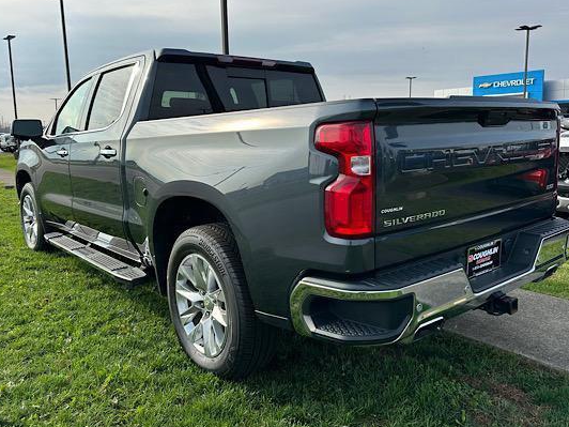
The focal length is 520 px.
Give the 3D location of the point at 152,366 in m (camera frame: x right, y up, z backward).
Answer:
(-0.80, -0.92, -3.20)

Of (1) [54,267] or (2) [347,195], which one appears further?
(1) [54,267]

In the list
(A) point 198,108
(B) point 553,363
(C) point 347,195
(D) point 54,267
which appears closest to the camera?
(C) point 347,195

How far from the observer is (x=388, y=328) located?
228 cm

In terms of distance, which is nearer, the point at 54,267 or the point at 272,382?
the point at 272,382

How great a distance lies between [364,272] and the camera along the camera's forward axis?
7.44 feet

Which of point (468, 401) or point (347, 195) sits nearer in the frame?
point (347, 195)

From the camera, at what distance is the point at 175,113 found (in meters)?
3.89

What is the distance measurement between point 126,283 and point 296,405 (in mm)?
1543

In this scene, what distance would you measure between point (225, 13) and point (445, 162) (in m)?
8.27

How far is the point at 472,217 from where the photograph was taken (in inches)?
108

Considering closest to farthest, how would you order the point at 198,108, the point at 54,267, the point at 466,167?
1. the point at 466,167
2. the point at 198,108
3. the point at 54,267

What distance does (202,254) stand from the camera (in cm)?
296

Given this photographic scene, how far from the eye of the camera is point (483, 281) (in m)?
2.81

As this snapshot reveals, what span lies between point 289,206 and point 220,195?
0.51 meters

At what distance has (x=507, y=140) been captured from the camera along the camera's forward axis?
289 centimetres

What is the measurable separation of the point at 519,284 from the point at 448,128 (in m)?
1.04

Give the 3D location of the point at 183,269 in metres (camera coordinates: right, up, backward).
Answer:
(-0.61, -0.34, -3.21)

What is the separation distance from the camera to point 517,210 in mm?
3077

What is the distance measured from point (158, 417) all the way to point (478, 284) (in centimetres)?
178

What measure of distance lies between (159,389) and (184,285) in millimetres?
619

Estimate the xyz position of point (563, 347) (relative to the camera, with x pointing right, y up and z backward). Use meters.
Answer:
(1.79, -0.86, -3.37)

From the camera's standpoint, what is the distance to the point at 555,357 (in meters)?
3.23
